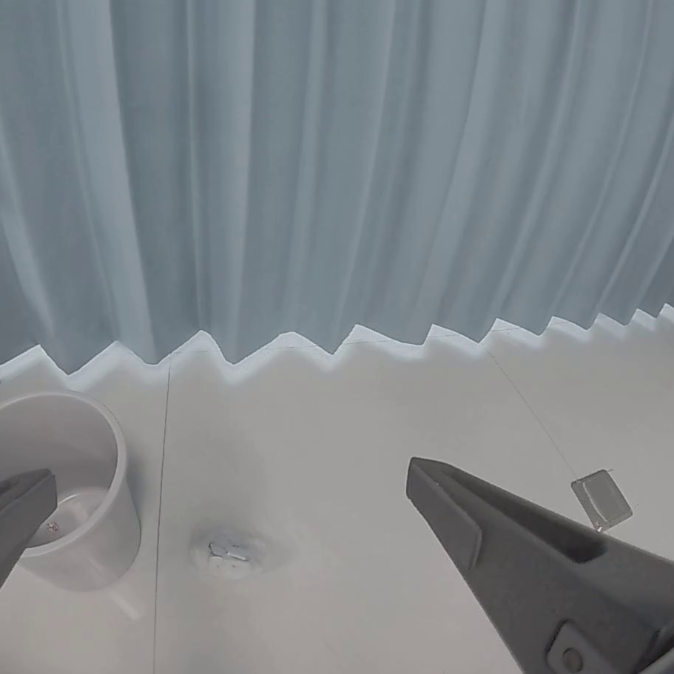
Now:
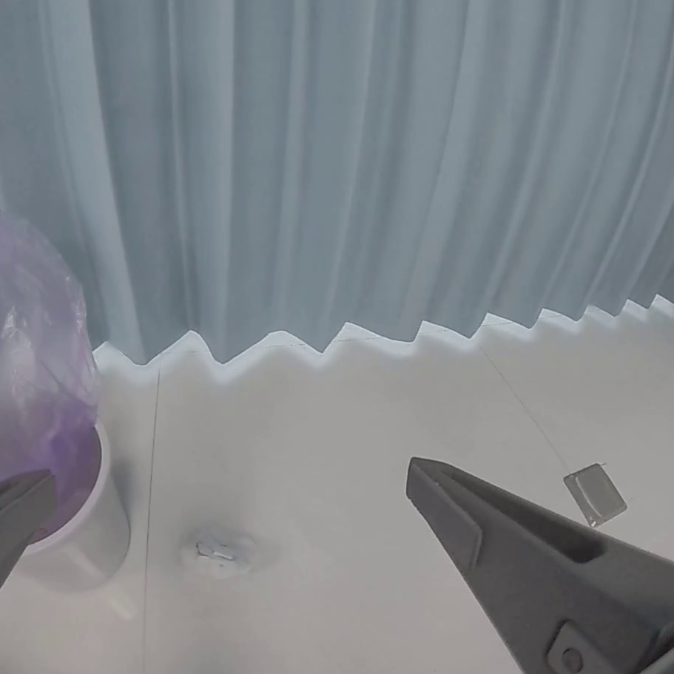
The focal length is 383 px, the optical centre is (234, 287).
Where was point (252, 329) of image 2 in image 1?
[264, 330]
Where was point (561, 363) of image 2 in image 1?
[569, 369]
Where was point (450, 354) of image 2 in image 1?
[459, 358]
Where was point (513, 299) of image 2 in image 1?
[523, 305]
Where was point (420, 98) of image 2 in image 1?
[436, 103]
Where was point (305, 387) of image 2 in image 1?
[315, 389]
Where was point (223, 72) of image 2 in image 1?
[242, 73]
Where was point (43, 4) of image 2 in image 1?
[61, 0]
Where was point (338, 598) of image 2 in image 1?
[347, 600]
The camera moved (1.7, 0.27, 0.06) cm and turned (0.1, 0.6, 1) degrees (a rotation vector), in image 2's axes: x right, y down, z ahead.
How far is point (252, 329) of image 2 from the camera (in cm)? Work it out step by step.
In image 1: (264, 330)
Lens distortion: small
Without the rotation = (264, 330) rotated by (-0.1, -0.6, -1) degrees = (261, 330)
Parallax in x = 261 − 252 = 9 px, too small to triangulate
Depth by eye ≈ 81.3 cm
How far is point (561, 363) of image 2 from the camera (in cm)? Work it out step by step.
In image 1: (569, 369)
Lens distortion: too large to triangulate
Depth by eye ≈ 71.3 cm
